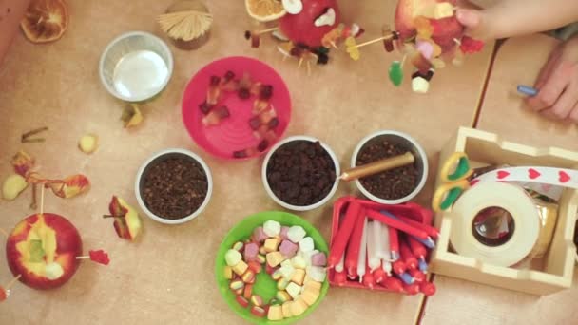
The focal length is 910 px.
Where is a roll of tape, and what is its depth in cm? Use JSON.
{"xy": [505, 202], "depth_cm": 88.3}
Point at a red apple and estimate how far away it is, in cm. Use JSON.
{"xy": [44, 251], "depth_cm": 87.8}
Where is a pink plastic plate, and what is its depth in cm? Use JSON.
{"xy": [237, 107], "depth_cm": 97.3}
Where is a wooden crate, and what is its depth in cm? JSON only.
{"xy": [563, 231], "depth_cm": 88.7}
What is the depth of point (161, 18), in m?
0.96
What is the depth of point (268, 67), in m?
0.95
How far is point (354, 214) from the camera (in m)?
0.89
